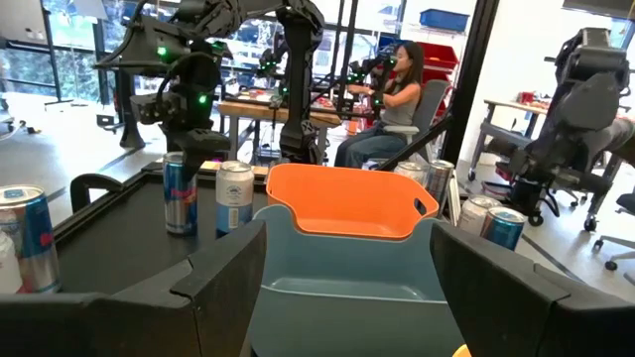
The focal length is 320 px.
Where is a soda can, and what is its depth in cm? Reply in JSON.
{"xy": [180, 191], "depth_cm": 54.2}
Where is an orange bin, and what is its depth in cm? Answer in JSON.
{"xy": [353, 202], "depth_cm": 65.7}
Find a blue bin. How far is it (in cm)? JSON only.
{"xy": [440, 19], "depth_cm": 465.8}
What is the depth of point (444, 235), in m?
0.10
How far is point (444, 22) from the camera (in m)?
4.67
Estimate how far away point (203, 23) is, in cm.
44.4
